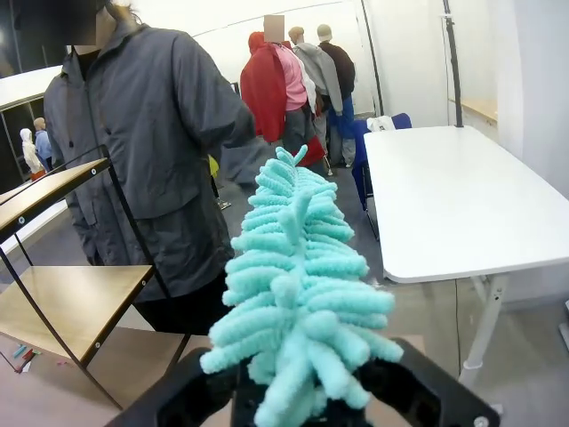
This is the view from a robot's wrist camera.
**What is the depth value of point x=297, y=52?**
Somewhere near 2816 mm.

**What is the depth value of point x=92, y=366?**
Somewhere near 495 mm.

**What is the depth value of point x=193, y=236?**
Somewhere near 672 mm.

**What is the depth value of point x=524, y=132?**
Somewhere near 1033 mm.

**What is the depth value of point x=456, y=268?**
Somewhere near 553 mm.

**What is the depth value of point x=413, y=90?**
Somewhere near 3148 mm.

